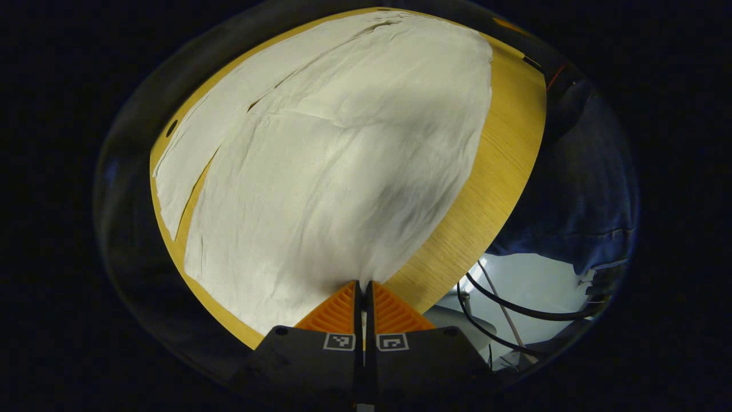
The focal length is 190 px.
**If I'm looking through this camera, how far away is point 388,163?**
0.137 m

**depth from camera for point 337,116**
0.143 m

**How much is the distance from point 337,116 to point 278,169?**
0.075 m

**In the actual world, point 373,273 is how far from point 388,163?**
0.101 m

**Next, the distance between point 301,121 and point 387,83.**
0.093 m

